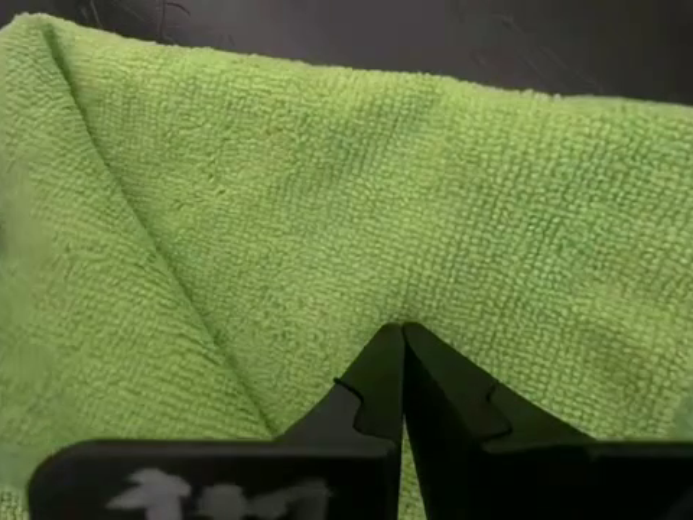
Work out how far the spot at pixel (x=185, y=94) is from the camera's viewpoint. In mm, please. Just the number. 119
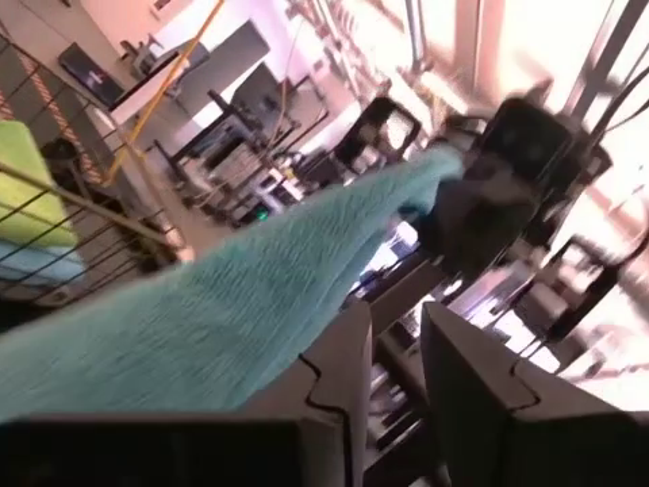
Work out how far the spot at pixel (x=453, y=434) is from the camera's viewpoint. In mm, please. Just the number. 79
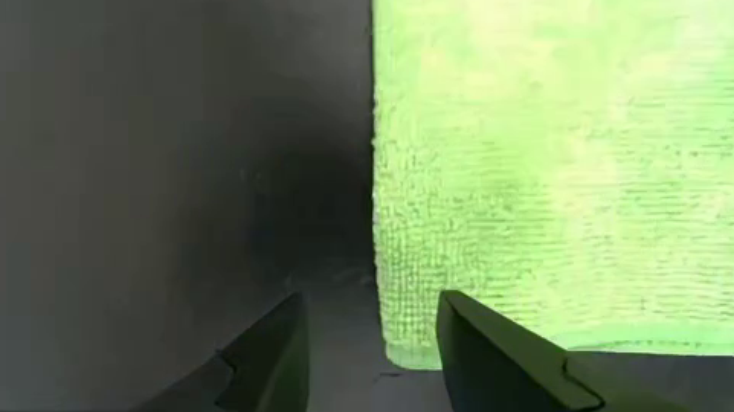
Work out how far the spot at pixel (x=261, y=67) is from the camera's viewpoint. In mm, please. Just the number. 130
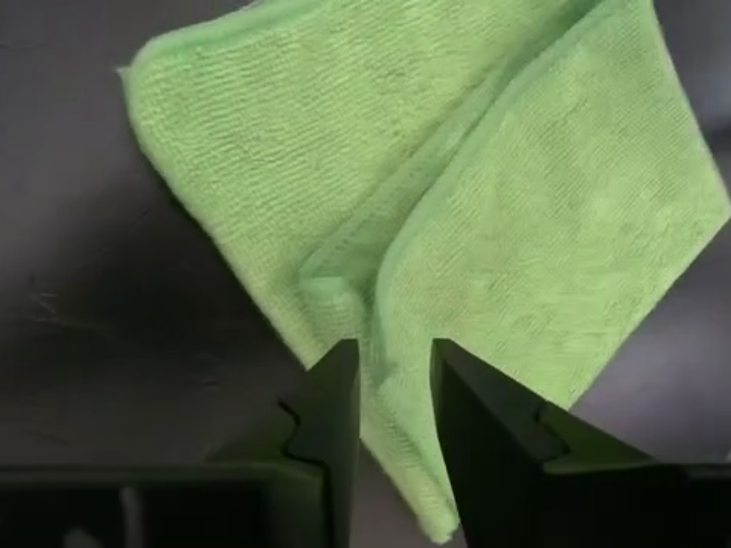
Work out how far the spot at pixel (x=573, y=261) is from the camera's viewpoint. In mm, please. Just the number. 203
